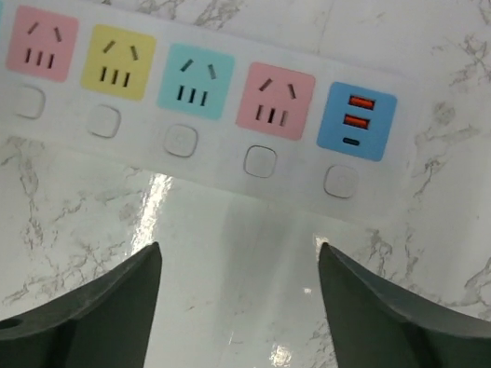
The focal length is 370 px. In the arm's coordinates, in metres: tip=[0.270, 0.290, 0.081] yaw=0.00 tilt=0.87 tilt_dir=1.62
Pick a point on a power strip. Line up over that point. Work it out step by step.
Power strip: pixel (196, 104)
Where the gripper would land: (246, 239)
Error right in the picture: about -0.030 m
Error up in the picture: about 0.079 m
Picture right, in the arm's axes = (cos(yaw), sin(yaw)) = (cos(0.00), sin(0.00)) = (1.000, 0.000)
Picture up, in the arm's axes = (-sin(yaw), cos(yaw)) = (0.000, 1.000)
Move = error right * picture right + error up * picture up = -0.030 * (1.000, 0.000) + 0.079 * (0.000, 1.000) = (-0.030, 0.079) m
New position = tip + move = (0.270, 0.290) + (-0.030, 0.079) = (0.240, 0.369) m
Length of the move = sqrt((-0.030)^2 + 0.079^2) = 0.085 m
Lined up already (within 0.02 m)? 0.085 >= 0.02, so no
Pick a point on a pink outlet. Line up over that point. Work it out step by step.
Pink outlet: pixel (43, 39)
Where the gripper would land: (246, 239)
Error right in the picture: about -0.123 m
Error up in the picture: about 0.120 m
Picture right, in the arm's axes = (cos(yaw), sin(yaw)) = (cos(0.00), sin(0.00)) = (1.000, 0.000)
Picture up, in the arm's axes = (-sin(yaw), cos(yaw)) = (0.000, 1.000)
Move = error right * picture right + error up * picture up = -0.123 * (1.000, 0.000) + 0.120 * (0.000, 1.000) = (-0.123, 0.120) m
New position = tip + move = (0.270, 0.290) + (-0.123, 0.120) = (0.147, 0.410) m
Length of the move = sqrt((-0.123)^2 + 0.120^2) = 0.172 m
Lined up already (within 0.02 m)? 0.172 >= 0.02, so no
